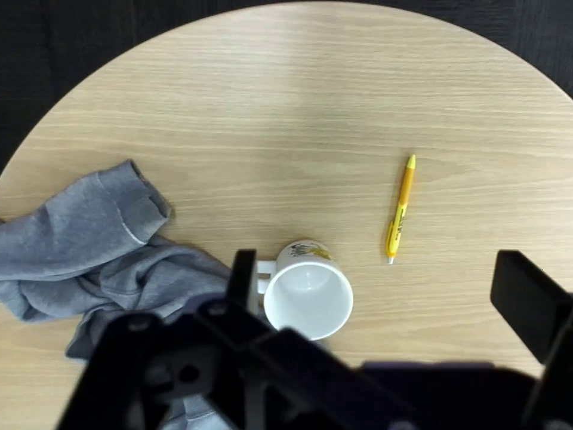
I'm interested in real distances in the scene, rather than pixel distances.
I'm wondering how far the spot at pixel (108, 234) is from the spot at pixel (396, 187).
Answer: 33.7 centimeters.
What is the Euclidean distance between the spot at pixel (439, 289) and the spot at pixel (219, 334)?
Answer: 51.2 centimeters.
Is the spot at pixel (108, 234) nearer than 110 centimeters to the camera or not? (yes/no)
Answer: Yes.
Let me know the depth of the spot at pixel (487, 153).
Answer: 51.0 centimeters.
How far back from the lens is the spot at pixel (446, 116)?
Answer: 49.5 centimeters.
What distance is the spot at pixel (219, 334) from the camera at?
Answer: 10.6 centimeters.
